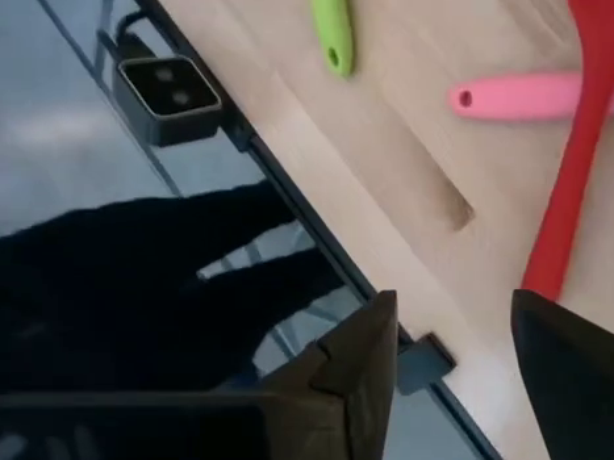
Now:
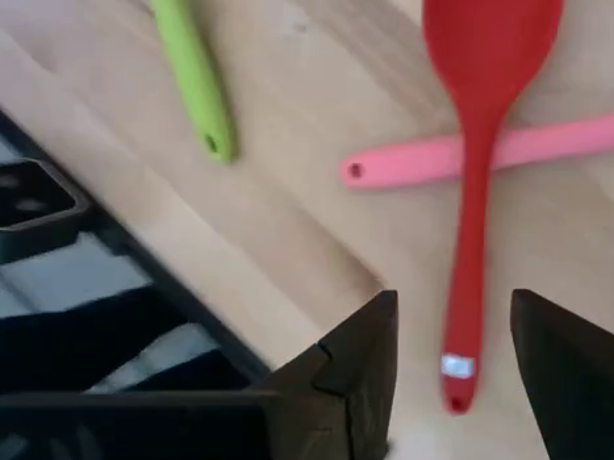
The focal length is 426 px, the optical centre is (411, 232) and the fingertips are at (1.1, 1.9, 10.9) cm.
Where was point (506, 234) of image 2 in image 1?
[612, 181]
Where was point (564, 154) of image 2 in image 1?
out of view
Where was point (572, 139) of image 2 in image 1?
out of view
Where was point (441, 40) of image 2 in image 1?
out of view
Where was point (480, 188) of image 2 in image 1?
[591, 133]
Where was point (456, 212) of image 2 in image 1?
[561, 154]
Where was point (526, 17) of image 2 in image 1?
out of view
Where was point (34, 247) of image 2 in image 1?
[183, 136]
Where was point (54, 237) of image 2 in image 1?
[199, 128]
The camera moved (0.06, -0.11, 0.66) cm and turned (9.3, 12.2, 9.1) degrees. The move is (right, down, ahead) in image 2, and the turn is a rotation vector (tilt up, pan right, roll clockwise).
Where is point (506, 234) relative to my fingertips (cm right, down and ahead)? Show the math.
In image 1: (612, 181)
Lens distortion: small
With the camera's turn undone = (612, 181) rotated by (-9.3, -12.2, -9.1) degrees = (504, 230)
Disparity in y = 230 - 234 = -4 px, too small to triangulate
Depth by eye ≈ 16.7 cm
Right of the camera = (x - centre x) * depth / focal length = (506 - 411) * 16.7 / 426 = 3.7 cm
Down from the camera = (y - centre y) * depth / focal length = (234 - 232) * 16.7 / 426 = 0.1 cm
From the fingertips = (right, down, depth) - fingertips = (3.7, 0.1, 16.7) - (1.1, 1.9, 10.9) = (2.6, -1.8, 5.8) cm
Between the fingers? no
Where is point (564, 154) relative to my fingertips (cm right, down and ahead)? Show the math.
In image 1: out of view, so can't triangulate
Depth by eye ≈ 14.8 cm
Right of the camera = (x - centre x) * depth / focal length = (564 - 411) * 14.8 / 426 = 5.3 cm
Down from the camera = (y - centre y) * depth / focal length = (154 - 232) * 14.8 / 426 = -2.7 cm
From the fingertips = (right, down, depth) - fingertips = (5.3, -2.7, 14.8) - (1.1, 1.9, 10.9) = (4.2, -4.6, 3.9) cm
Between the fingers? no
